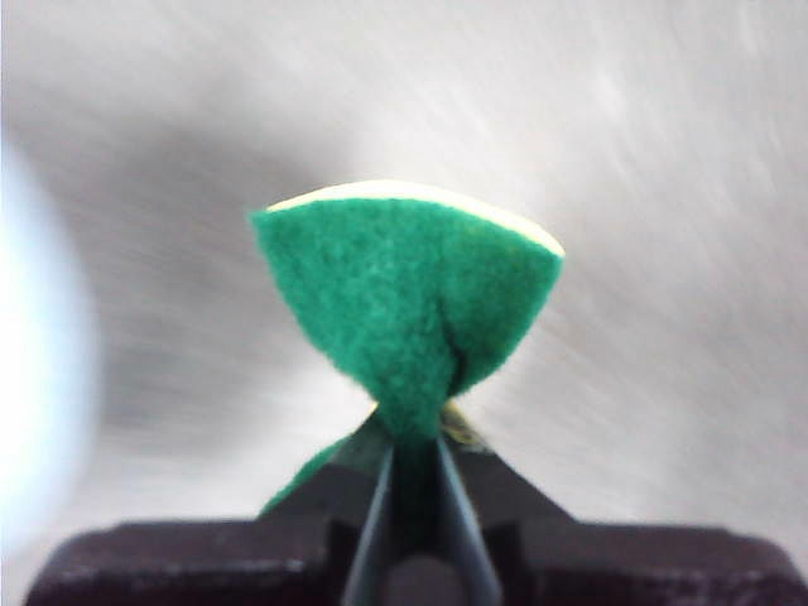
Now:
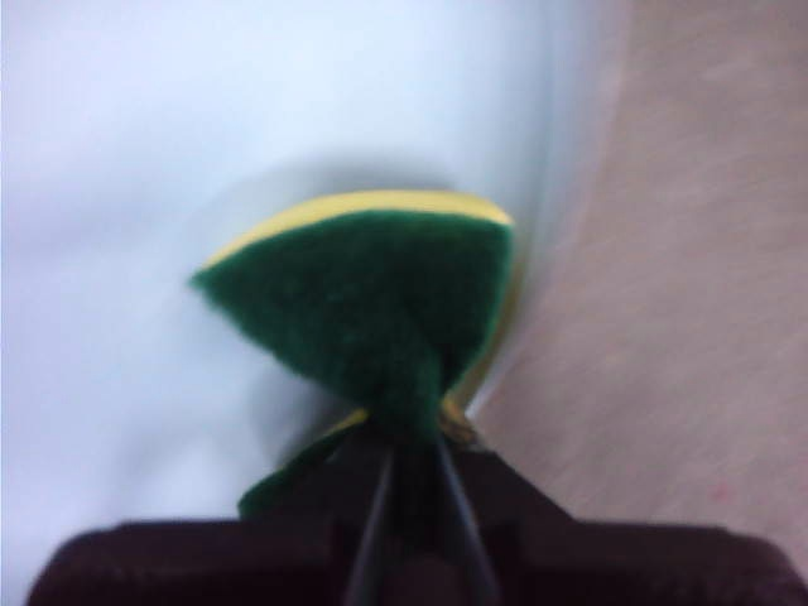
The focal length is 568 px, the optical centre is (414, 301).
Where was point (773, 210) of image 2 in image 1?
out of view
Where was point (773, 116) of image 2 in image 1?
out of view
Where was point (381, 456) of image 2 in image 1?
on the gripper
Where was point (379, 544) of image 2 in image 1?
on the gripper
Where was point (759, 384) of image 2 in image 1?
out of view
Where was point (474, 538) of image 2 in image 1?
on the gripper
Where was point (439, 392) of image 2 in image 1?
on the gripper
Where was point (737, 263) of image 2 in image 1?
out of view
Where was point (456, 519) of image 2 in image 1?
on the gripper
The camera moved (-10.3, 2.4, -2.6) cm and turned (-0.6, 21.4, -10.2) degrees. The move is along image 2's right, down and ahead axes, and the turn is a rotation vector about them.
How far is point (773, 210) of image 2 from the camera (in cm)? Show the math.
Match in image 1: out of view, so can't triangulate
Estimated depth ~ 37.2 cm
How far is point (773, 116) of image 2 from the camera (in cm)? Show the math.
Match in image 1: out of view, so can't triangulate
Estimated depth ~ 39.5 cm
